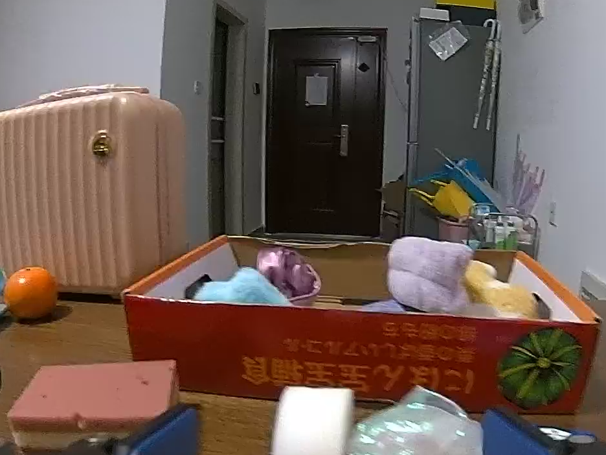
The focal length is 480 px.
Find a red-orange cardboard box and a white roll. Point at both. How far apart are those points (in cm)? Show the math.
Red-orange cardboard box: at (228, 349), depth ≈ 31.8 cm
White roll: at (314, 419), depth ≈ 21.6 cm
Gap in the image plane ≈ 6.7 cm
Depth gap = 31.8 − 21.6 = 10.2 cm
Total distance = √(gap in the image plane² + depth gap²) = √(6.7² + 10.2²) = 12.2 cm
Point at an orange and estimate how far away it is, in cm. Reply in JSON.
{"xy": [30, 293], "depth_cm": 43.6}
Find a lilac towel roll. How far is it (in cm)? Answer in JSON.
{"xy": [425, 269], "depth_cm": 34.7}
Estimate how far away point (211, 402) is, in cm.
32.4
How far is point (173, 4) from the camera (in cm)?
243.4
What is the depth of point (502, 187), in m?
2.69
